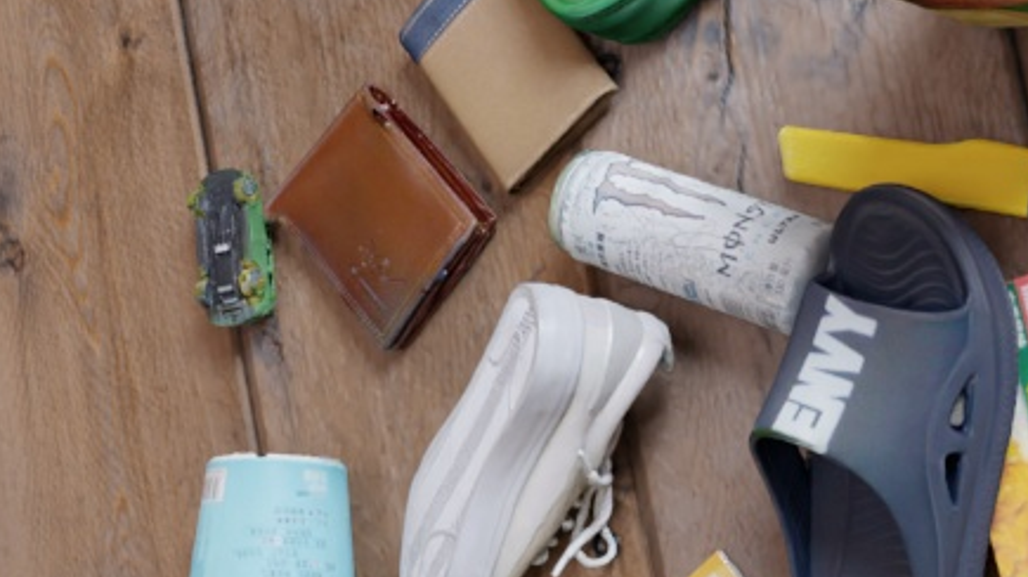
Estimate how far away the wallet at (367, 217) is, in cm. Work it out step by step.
Endpoints: (316, 142), (447, 292)
Real size ≈ 11.0 cm
Size in pixels = sqrt((447 - 316)^2 + (292 - 142)^2) = 199 px
Focal length ≈ 2170 px
Depth = focal length * real size / size in pixels = 2170 * 11.0 / 199 = 119.9 cm
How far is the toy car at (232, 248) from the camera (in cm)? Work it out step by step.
Endpoints: (225, 168), (239, 327)
Real size ≈ 9.3 cm
Size in pixels = sqrt((239 - 225)^2 + (327 - 168)^2) = 160 px
Depth = focal length * real size / size in pixels = 2170 * 9.3 / 160 = 126.1 cm
